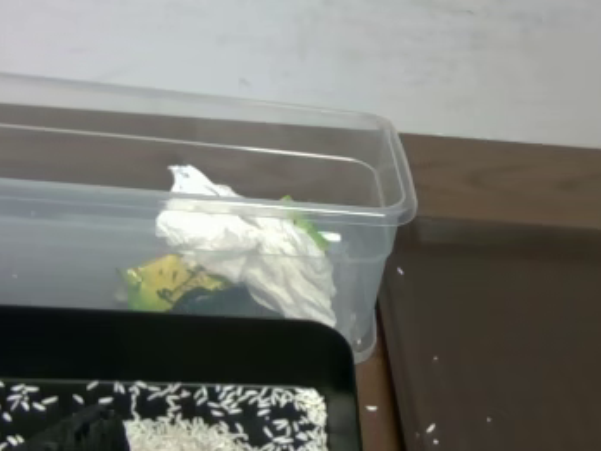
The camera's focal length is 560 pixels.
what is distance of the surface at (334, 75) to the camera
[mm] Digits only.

588

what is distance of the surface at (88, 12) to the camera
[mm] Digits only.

551

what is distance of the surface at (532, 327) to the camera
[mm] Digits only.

362

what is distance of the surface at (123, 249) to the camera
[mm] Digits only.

294

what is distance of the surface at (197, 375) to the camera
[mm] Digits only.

303

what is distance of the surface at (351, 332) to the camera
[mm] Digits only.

326

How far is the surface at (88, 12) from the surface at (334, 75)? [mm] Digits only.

235

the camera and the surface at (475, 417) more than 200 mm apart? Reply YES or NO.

YES

